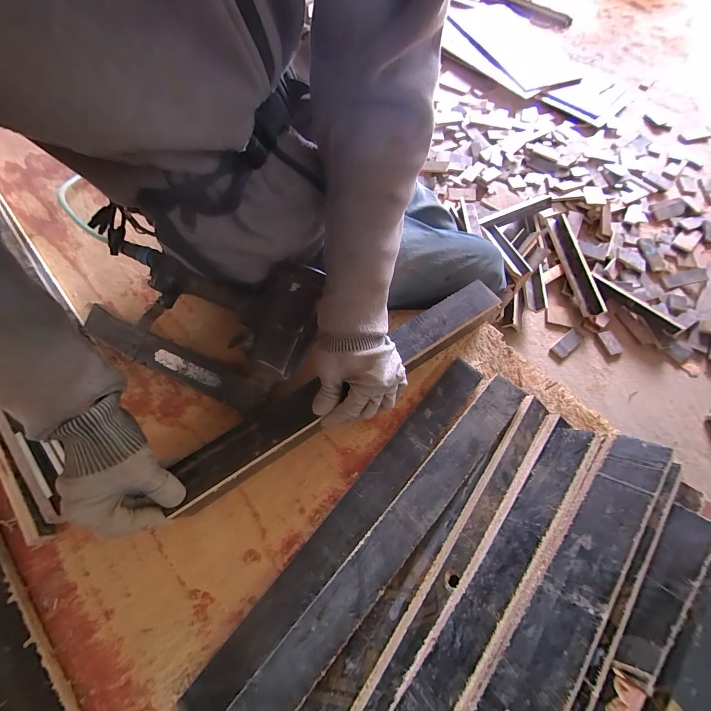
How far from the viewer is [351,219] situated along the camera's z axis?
0.32 metres

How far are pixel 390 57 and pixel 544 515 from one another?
0.45 meters

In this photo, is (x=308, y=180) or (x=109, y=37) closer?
(x=109, y=37)

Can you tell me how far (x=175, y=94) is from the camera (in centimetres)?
19.6

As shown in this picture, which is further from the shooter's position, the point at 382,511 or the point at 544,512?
the point at 382,511

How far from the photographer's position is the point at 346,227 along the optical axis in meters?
0.32

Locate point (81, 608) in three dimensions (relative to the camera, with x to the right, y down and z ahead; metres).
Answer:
(-0.310, 0.285, 0.351)

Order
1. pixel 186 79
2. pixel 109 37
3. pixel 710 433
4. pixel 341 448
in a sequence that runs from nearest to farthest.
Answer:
pixel 109 37 < pixel 186 79 < pixel 341 448 < pixel 710 433

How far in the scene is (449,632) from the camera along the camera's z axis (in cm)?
29.9

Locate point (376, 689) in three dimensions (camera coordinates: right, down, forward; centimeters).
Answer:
(2.1, 32.5, 30.2)

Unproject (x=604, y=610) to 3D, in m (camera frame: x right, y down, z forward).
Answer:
(0.207, 0.212, 0.258)

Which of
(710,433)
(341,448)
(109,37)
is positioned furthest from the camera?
(710,433)

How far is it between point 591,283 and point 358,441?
1327 mm

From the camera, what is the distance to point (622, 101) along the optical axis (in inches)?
69.29

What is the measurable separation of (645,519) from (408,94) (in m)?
0.45

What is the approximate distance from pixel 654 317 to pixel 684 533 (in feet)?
4.33

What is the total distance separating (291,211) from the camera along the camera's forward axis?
1.194 ft

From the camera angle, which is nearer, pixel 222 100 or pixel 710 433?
pixel 222 100

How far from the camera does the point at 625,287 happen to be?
129.8cm

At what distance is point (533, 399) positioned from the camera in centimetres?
44.1

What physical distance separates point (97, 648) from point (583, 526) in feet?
1.72

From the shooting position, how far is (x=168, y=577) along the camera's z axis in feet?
1.21
